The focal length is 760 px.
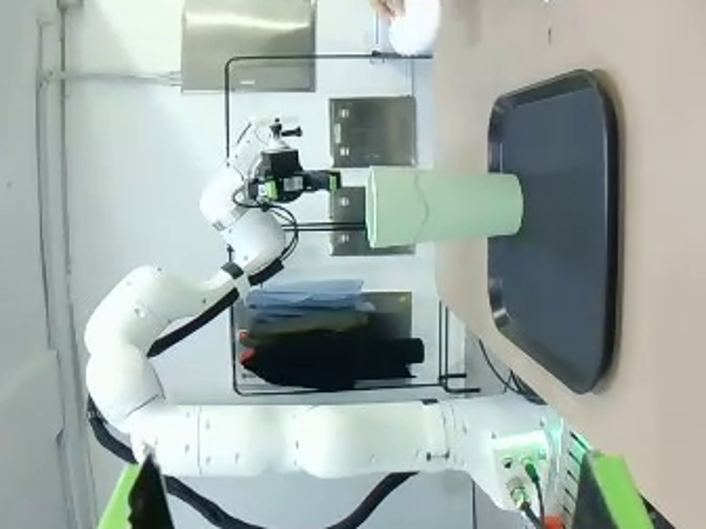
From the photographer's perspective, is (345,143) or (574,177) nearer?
(574,177)

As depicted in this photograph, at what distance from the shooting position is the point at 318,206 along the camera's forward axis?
438.8cm

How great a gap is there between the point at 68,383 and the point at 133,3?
2.301 meters

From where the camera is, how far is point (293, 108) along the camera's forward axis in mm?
4397

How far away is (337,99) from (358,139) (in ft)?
0.877

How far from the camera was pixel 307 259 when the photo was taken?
4338 millimetres

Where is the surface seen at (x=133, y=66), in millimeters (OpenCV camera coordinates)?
(-1305, -1176, 4301)

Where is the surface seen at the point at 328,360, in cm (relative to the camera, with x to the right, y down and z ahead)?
(-13.9, 54.7, 434.1)

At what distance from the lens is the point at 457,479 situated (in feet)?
15.127

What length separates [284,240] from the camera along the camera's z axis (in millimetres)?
1329

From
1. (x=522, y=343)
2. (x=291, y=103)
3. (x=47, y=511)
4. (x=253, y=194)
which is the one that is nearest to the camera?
(x=522, y=343)

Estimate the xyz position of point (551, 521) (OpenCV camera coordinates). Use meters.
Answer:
(0.284, 0.370, 1.029)

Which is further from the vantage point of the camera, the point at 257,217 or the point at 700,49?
the point at 257,217

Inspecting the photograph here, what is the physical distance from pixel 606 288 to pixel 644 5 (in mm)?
211

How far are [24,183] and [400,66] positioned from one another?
2251 millimetres

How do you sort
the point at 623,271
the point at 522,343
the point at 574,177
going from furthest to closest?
the point at 522,343 > the point at 574,177 > the point at 623,271

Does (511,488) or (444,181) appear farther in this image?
(511,488)

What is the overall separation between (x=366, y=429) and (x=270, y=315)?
3.291 metres

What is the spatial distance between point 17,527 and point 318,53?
3100 millimetres

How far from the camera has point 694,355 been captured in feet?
1.441

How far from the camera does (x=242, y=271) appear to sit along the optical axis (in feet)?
4.291

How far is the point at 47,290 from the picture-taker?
13.372 ft

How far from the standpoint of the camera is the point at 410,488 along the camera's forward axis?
15.020ft
